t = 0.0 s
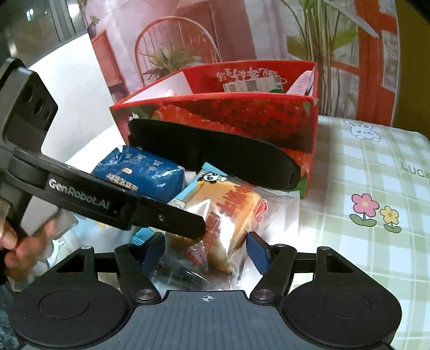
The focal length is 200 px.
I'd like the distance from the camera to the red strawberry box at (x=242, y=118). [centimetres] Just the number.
20.8
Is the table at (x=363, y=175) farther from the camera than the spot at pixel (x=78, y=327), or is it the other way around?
table at (x=363, y=175)
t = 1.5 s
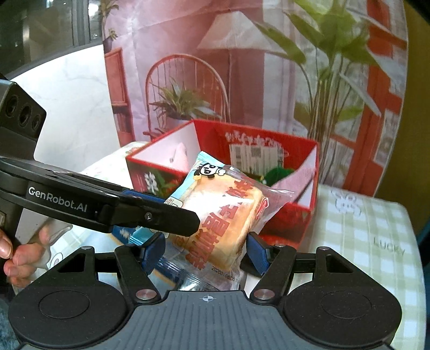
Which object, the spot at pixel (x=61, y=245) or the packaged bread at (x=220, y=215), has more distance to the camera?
spot at pixel (x=61, y=245)
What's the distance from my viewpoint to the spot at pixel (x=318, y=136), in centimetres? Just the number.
51.1
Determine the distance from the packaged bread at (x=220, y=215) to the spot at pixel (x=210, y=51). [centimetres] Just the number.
63.2
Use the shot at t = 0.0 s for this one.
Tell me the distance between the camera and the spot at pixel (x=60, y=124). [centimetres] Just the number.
100.9
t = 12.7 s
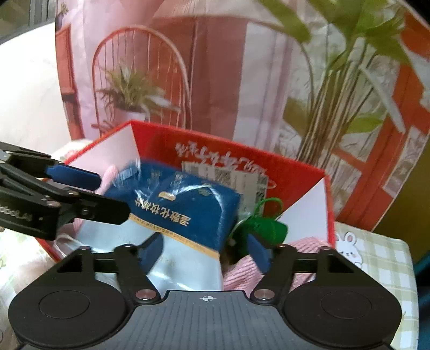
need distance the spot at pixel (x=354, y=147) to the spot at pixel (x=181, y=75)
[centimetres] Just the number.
41.6
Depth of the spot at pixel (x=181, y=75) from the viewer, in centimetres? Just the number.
42.2
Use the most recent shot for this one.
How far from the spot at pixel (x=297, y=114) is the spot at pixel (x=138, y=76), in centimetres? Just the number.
43.0
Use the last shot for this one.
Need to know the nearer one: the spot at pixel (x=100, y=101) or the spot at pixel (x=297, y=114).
spot at pixel (x=297, y=114)
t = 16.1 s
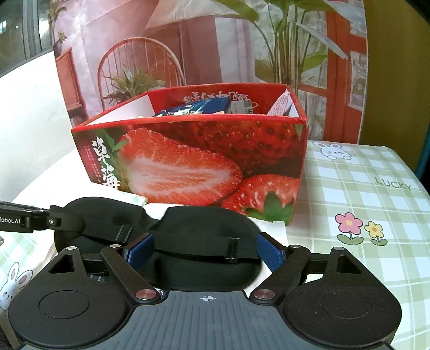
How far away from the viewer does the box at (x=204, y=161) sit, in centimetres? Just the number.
21.5
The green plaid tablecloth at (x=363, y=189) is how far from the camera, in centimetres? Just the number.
27.3
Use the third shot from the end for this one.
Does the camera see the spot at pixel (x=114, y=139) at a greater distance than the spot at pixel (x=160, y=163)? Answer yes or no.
Yes
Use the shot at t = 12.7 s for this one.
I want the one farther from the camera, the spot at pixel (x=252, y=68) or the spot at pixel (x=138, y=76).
spot at pixel (x=138, y=76)
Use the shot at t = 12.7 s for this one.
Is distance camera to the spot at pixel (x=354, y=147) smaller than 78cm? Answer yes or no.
Yes
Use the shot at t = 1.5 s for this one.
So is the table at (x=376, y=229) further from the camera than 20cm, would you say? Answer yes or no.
Yes
